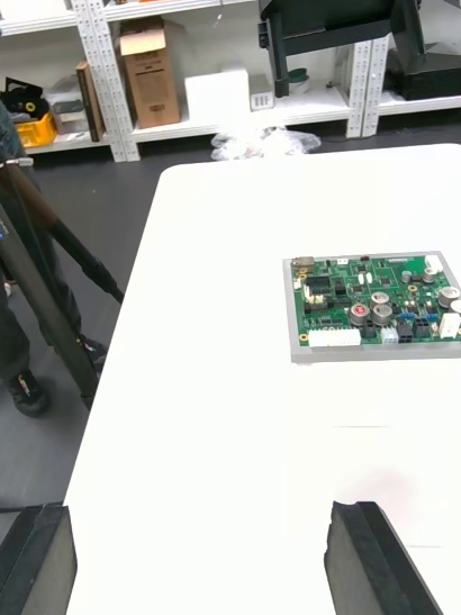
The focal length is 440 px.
- the board at x=383, y=304 z-depth: 49.1 centimetres.
- pixel x=227, y=602 z-depth: 42.7 centimetres.
- pixel x=68, y=328 z-depth: 80.6 centimetres.
- pixel x=313, y=81 z-depth: 294.4 centimetres.
- pixel x=431, y=558 z-depth: 44.6 centimetres.
